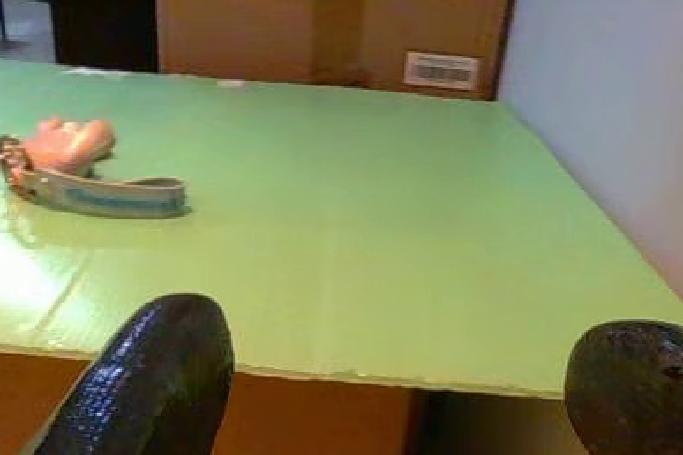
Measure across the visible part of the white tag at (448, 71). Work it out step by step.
True size ≈ 7.4 cm
Opposite edges: (405, 67), (477, 74)
Apparent size = √((477 − 405)² + (74 − 67)²) = 72 px
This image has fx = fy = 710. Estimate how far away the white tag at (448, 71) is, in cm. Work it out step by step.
Distance = focal length × true size / apparent size = 710 × 7.4 / 72 = 73.0 cm
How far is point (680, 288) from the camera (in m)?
0.337
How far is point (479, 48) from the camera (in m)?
0.717
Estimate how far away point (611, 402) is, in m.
0.093
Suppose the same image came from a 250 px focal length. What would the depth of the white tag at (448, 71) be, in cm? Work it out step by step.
Distance = focal length × true size / apparent size = 250 × 7.4 / 72 = 25.7 cm
